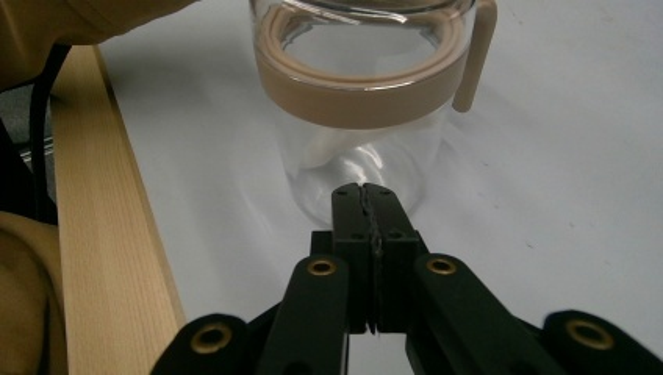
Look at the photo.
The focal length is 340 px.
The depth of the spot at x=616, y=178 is 19 centimeters.
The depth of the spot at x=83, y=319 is 17 centimeters.
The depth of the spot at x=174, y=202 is 19 centimeters.
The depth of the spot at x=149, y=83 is 26 centimeters.
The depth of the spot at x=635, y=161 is 20 centimeters.
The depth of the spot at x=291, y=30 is 14 centimeters.
